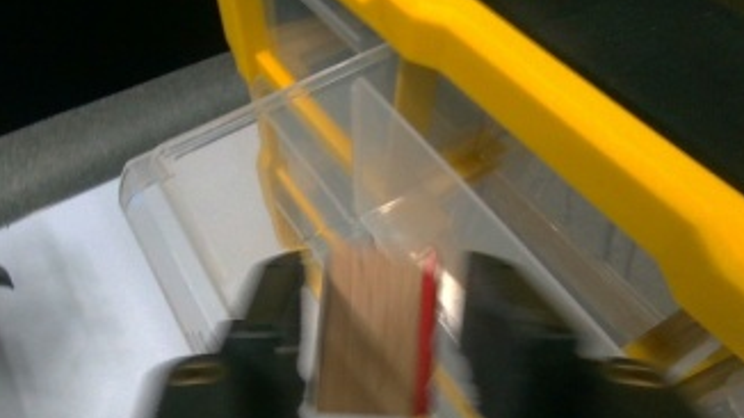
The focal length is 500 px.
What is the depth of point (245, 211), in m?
0.488
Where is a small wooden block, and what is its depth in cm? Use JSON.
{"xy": [379, 288], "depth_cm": 9.9}
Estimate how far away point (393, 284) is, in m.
0.098
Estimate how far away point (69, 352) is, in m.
0.418
